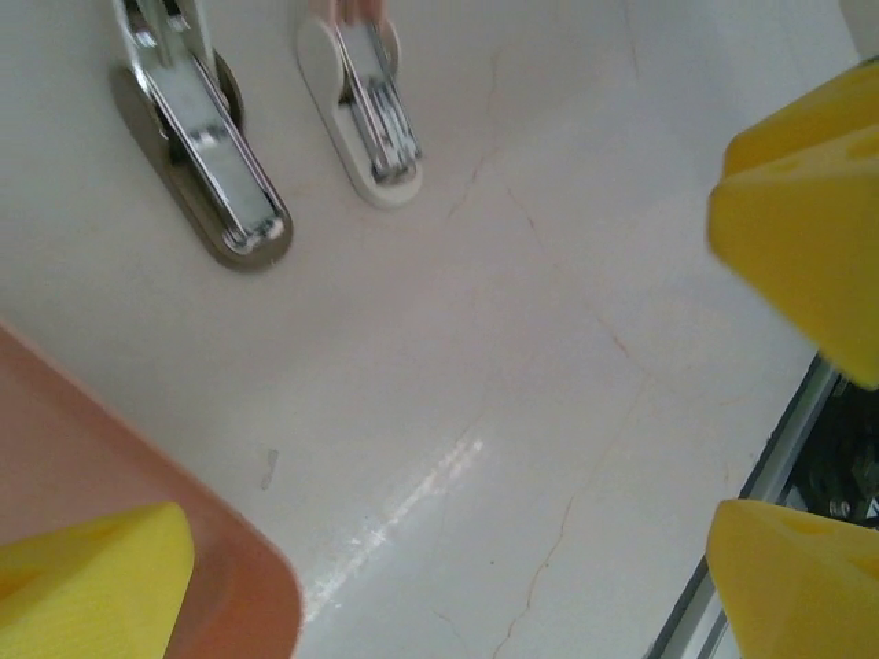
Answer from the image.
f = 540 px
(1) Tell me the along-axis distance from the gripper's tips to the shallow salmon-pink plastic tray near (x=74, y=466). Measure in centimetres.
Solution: 4.4
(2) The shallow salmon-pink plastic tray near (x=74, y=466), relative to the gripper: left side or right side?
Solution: left
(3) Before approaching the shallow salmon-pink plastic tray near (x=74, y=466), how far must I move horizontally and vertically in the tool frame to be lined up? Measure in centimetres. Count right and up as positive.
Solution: [-10.0, -2.4]
